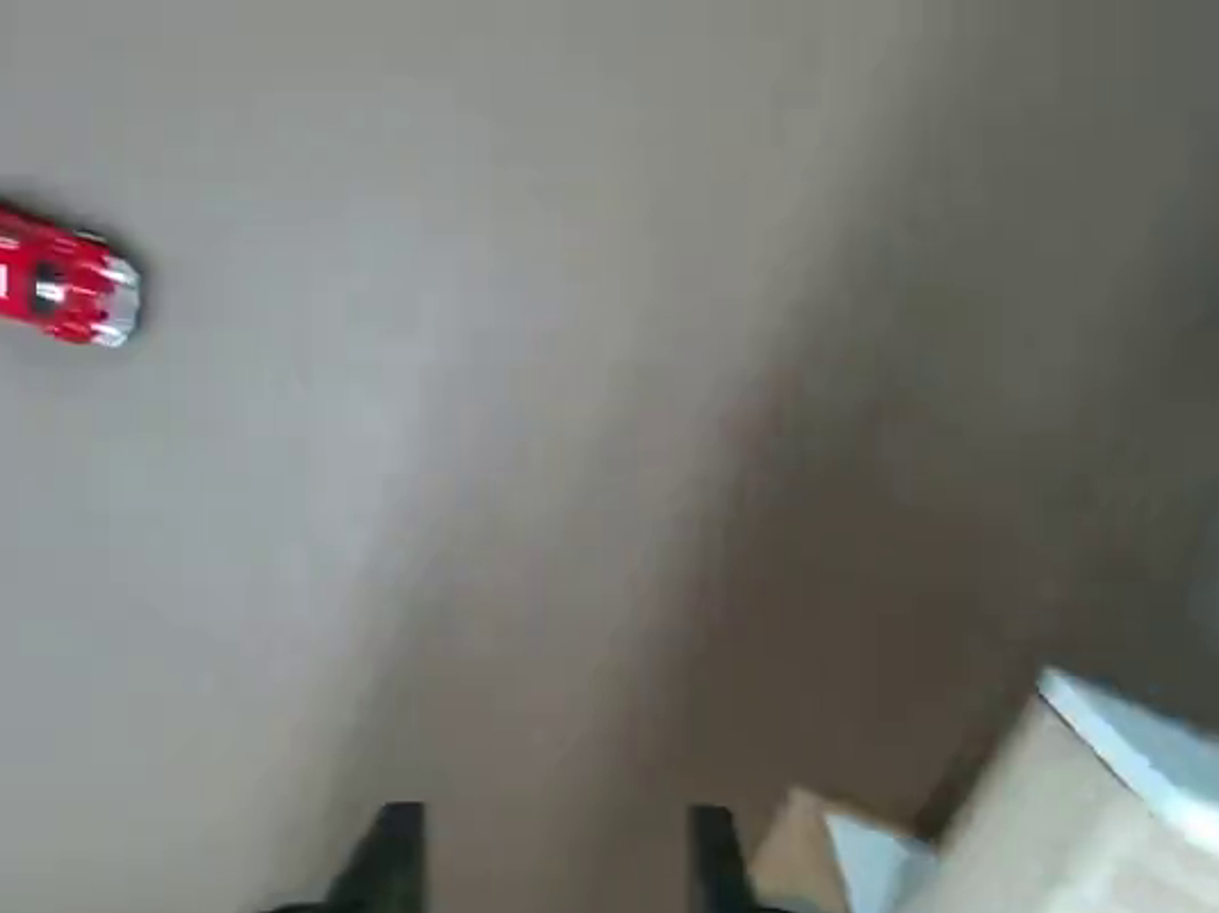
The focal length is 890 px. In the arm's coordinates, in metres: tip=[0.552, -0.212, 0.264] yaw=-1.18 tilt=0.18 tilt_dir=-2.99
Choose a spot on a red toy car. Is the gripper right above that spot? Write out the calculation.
Red toy car: at (42, 274)
Where the gripper would land: (621, 500)
Error right in the picture ≈ -0.239 m
Error up in the picture ≈ 0.102 m
Picture right, in the arm's axes = (cos(yaw), sin(yaw)) = (cos(-1.18), sin(-1.18)) = (0.381, -0.925)
Picture up, in the arm's axes = (-sin(yaw), cos(yaw)) = (0.925, 0.381)
Move = error right × picture right + error up × picture up = -0.239 × (0.381, -0.925) + 0.102 × (0.925, 0.381) = (0.003, 0.260) m
New position = tip + move = (0.552, -0.212) + (0.003, 0.260) = (0.555, 0.048) m
Distance to move = √(0.003² + 0.260²) = 0.260 m
Lined up (within 0.02 m)? 0.260 ≥ 0.02, so no
